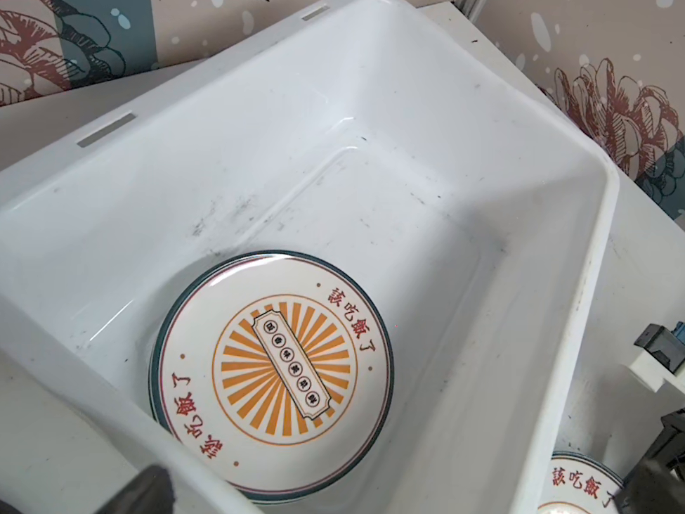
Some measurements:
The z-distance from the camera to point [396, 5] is 18.0 in.
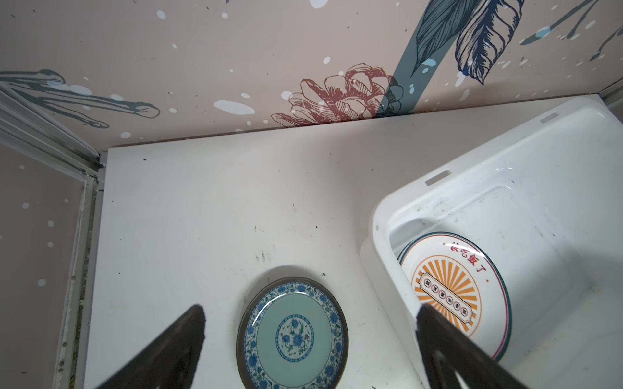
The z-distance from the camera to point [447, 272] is 13.6 in.
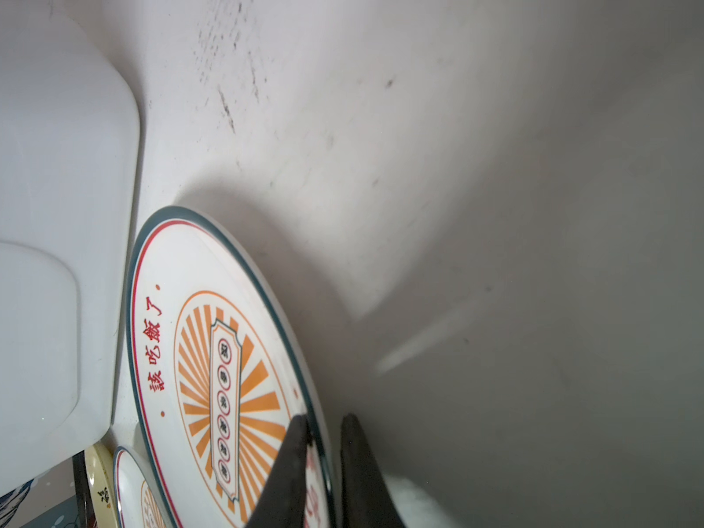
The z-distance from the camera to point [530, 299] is 2.6 in.
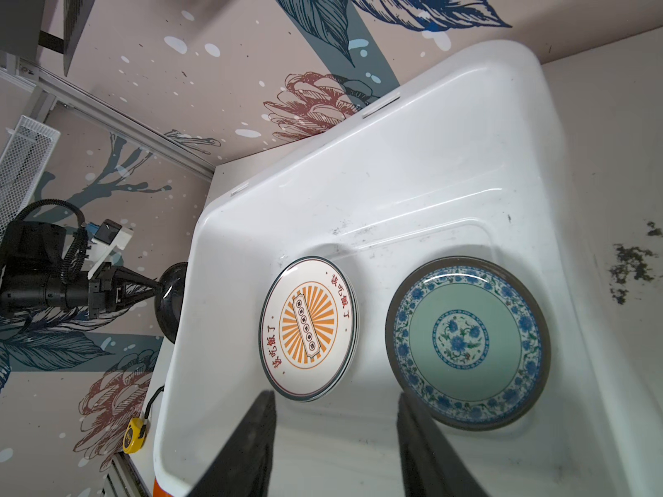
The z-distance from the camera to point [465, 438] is 10.2 in.
